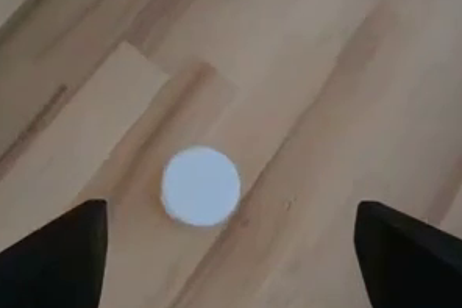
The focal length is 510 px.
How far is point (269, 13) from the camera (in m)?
0.382
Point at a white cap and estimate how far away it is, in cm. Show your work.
Location: (202, 186)
Opposite edges: (201, 146), (201, 225)
Apparent span = 225 - 146 = 79 px
True span: about 4.5 cm
Depth = focal length * true span / apparent span = 510 * 4.5 / 79 = 29.1 cm
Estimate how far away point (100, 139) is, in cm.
34.2
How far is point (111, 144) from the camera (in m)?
0.343
